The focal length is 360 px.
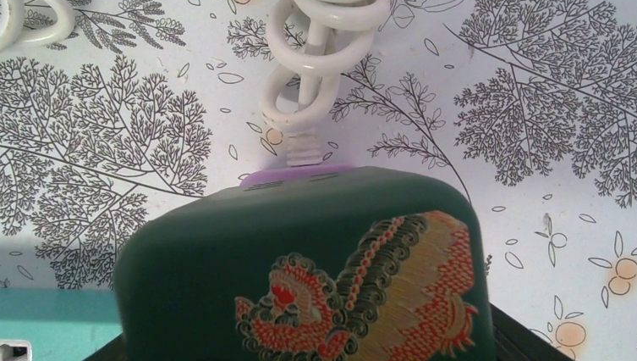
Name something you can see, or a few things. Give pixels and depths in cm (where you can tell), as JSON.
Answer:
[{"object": "purple power strip", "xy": [293, 176]}, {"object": "coiled white cord", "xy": [315, 42]}, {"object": "dark green plug", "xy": [315, 270], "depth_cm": 5.9}, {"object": "teal power strip", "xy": [26, 321], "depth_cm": 13.5}]

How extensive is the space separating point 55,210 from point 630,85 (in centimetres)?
25.7

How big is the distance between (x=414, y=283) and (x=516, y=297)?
125 millimetres

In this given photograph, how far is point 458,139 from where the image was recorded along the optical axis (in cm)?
15.5

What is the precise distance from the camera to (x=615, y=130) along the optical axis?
0.152 meters

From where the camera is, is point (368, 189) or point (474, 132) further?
point (474, 132)

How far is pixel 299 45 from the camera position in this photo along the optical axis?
0.511ft

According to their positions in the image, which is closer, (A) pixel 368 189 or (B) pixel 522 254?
(A) pixel 368 189

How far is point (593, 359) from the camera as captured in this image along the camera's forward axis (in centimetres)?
15.7

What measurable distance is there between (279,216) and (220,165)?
4.21 inches

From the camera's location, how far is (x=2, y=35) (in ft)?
0.466

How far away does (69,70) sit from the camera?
0.161 meters

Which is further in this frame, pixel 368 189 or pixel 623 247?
pixel 623 247

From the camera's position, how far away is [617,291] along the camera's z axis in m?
0.155

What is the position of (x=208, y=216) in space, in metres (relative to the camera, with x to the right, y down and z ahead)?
(-0.019, 0.006, 0.061)

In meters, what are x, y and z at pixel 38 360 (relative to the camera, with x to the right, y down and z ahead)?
(-0.105, 0.067, 0.135)

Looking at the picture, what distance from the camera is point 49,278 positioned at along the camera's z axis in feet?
0.543
